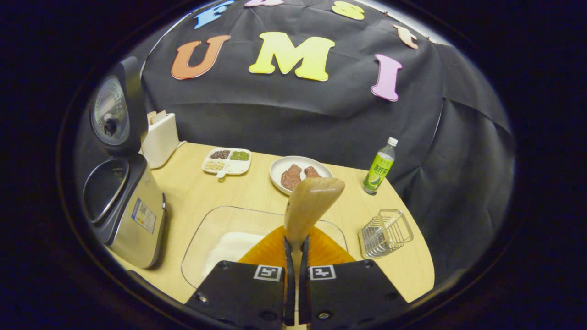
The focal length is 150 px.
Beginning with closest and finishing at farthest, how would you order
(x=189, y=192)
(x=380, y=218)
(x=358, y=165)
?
(x=380, y=218)
(x=189, y=192)
(x=358, y=165)

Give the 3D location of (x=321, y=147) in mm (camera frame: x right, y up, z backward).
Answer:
(140, 117, -722)

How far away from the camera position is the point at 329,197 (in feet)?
0.280

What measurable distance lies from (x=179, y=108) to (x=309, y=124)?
0.651m

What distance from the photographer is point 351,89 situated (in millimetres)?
564

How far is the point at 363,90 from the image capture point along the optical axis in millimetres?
560

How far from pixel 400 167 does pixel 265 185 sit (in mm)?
834

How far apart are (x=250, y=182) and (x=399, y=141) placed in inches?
32.21

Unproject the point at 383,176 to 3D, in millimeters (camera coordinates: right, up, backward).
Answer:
(302, -31, -429)

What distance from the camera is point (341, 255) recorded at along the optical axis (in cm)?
8.0

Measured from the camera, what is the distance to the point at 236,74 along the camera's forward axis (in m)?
0.498

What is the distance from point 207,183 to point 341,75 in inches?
28.87

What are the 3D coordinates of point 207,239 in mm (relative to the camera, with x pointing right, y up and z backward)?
(-178, -170, -233)

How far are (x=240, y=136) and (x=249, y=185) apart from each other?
0.369 m

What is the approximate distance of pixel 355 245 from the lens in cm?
28.0

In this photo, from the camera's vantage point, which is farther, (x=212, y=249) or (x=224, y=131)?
(x=224, y=131)

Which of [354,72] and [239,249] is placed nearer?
[239,249]

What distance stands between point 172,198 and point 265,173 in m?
0.311

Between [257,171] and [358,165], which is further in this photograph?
[358,165]

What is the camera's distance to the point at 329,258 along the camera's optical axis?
0.253 feet

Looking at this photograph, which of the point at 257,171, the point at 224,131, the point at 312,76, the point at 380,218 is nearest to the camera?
the point at 380,218

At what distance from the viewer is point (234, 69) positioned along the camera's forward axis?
1.569 ft

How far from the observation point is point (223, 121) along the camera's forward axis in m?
0.617
